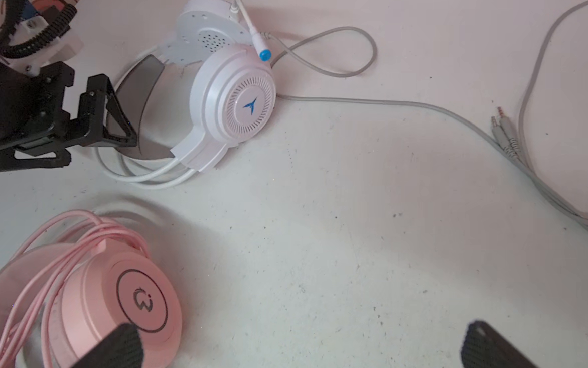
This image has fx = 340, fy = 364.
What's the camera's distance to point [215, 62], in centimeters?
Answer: Point [215, 62] sits about 30.0 cm away.
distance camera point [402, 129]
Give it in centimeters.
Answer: About 34.1 cm.
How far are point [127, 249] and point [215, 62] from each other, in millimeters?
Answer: approx 175 mm
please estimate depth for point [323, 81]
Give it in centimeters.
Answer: Looks like 39.0 cm.
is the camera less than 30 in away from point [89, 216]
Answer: Yes.
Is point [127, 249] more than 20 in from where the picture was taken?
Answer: No.
